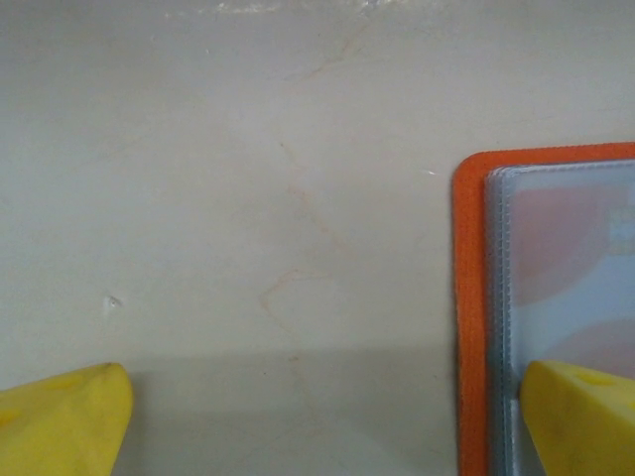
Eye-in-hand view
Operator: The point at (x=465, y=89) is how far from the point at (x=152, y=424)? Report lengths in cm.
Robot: about 11.9cm
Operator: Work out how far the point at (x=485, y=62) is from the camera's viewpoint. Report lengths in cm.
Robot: about 9.6cm
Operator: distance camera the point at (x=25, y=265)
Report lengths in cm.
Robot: about 10.1cm
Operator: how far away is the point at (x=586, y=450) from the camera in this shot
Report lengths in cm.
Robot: about 7.1cm
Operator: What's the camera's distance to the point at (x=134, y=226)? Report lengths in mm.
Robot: about 100mm
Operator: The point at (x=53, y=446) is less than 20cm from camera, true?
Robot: yes
